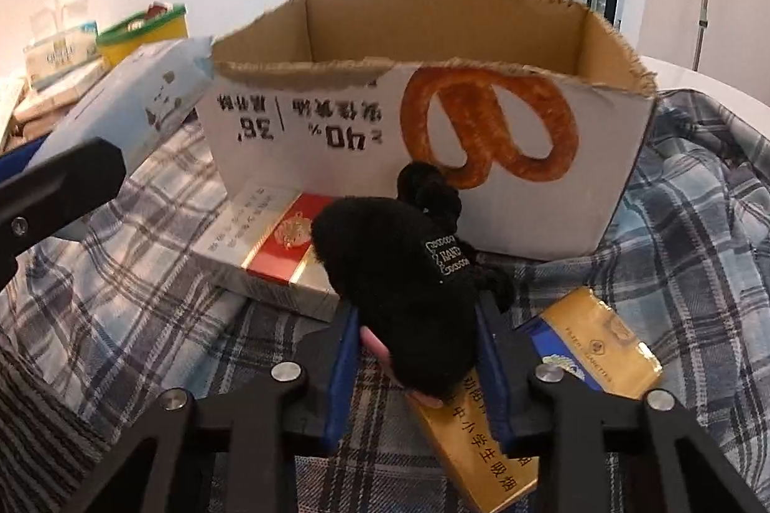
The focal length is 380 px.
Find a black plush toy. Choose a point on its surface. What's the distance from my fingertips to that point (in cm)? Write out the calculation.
Where the fingertips would meet: pixel (414, 307), depth: about 12.9 cm
Black plush toy: pixel (394, 257), depth: about 11.1 cm
Ahead = object depth - fingertip depth = 11.1 - 12.9 = -1.8 cm
Right of the fingertips: about -0.6 cm
Down from the fingertips: about -2.1 cm
Distance = sqrt(ahead^2 + right^2 + down^2) = sqrt((-1.8)^2 + (-0.6)^2 + (-2.1)^2) = 2.8 cm
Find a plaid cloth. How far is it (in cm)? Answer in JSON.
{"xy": [732, 268], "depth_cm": 12.9}
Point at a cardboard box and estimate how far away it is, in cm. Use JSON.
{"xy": [255, 251], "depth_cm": 15.5}
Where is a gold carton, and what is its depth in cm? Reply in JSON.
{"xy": [580, 335], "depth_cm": 12.7}
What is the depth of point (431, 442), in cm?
10.9
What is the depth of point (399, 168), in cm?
16.3
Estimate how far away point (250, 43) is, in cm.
20.5
